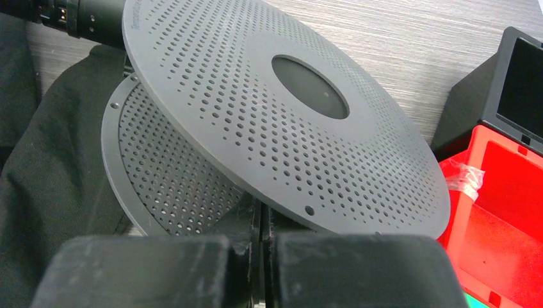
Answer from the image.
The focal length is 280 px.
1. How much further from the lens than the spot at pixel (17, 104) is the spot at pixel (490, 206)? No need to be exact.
~5 cm
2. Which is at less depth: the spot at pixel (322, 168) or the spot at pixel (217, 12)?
the spot at pixel (322, 168)
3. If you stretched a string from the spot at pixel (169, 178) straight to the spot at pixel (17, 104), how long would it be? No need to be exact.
~16 cm
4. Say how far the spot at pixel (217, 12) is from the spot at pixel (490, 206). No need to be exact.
~29 cm
